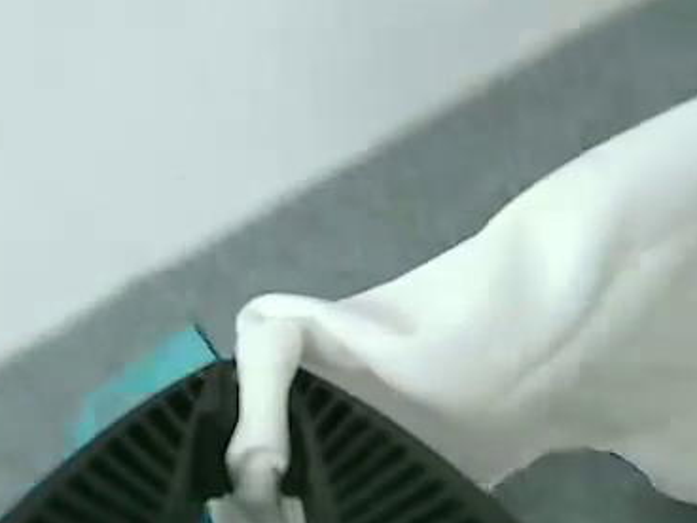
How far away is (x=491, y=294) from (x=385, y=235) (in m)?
0.293

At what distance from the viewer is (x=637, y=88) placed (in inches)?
18.44

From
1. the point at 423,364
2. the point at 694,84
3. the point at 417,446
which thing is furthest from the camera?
the point at 694,84

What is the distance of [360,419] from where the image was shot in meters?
0.117

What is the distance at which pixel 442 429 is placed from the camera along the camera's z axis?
0.162 metres

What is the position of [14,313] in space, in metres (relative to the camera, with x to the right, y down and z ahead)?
(-0.209, 0.033, 0.531)

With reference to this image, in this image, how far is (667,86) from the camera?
1.528ft

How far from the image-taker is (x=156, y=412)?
11.7 centimetres

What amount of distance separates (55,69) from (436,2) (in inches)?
8.72

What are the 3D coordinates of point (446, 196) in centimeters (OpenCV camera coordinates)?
(5.1, -3.4, 45.6)

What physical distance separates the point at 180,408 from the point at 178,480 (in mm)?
17

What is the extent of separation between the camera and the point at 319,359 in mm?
147

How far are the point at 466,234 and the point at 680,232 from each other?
27.9 centimetres

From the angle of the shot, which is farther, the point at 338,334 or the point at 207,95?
the point at 207,95

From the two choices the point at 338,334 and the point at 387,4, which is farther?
the point at 387,4

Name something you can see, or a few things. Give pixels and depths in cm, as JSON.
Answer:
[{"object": "white shirt", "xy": [688, 298], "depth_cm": 17.4}]

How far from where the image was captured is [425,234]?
448mm

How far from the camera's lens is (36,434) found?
18.58 inches
